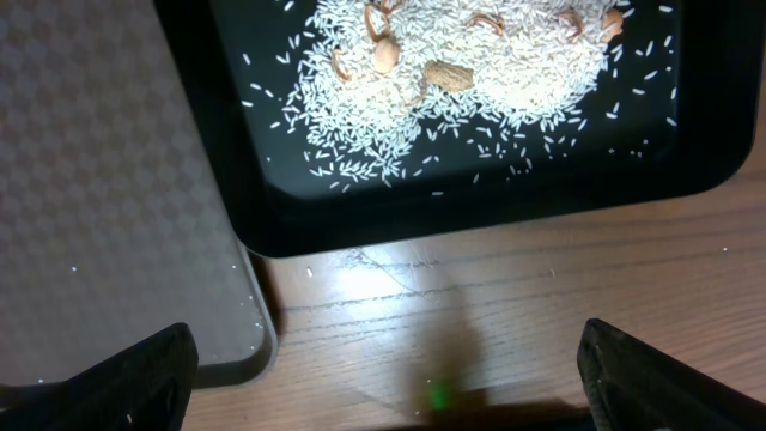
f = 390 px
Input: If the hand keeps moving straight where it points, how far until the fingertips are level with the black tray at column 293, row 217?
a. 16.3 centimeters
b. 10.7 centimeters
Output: a
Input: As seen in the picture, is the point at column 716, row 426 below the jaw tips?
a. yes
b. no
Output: a
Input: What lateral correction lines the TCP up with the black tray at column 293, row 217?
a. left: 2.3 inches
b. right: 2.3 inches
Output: a
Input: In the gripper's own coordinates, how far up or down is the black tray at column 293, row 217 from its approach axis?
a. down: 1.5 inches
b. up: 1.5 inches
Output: a
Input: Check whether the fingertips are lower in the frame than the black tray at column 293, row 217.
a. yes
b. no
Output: a
